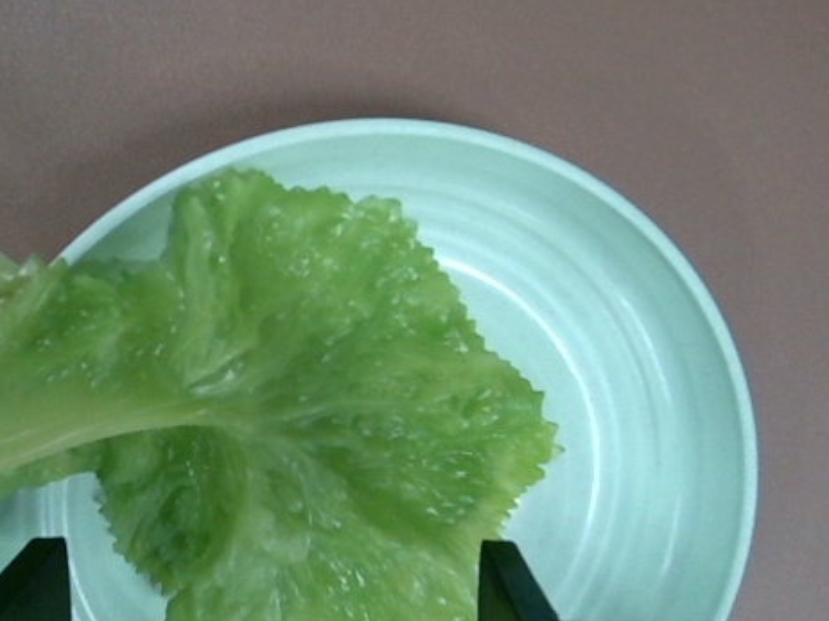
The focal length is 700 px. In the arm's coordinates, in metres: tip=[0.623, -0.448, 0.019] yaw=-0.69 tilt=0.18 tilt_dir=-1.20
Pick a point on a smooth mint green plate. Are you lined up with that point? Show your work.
Smooth mint green plate: pixel (636, 361)
Going straight down, the gripper lands at: (274, 579)
Offset right in the image ≈ 0.097 m
Offset up in the image ≈ 0.045 m
Image right, in the arm's axes = (cos(yaw), sin(yaw)) = (cos(-0.69), sin(-0.69)) = (0.771, -0.637)
Image up, in the arm's axes = (-sin(yaw), cos(yaw)) = (0.637, 0.771)
Move = offset right × image right + offset up × image up = 0.097 × (0.771, -0.637) + 0.045 × (0.637, 0.771) = (0.103, -0.027) m
New position = tip + move = (0.623, -0.448) + (0.103, -0.027) = (0.726, -0.475) m
Distance to move = √(0.103² + (-0.027)²) = 0.106 m
Lined up (within 0.02 m)? 0.106 ≥ 0.02, so no
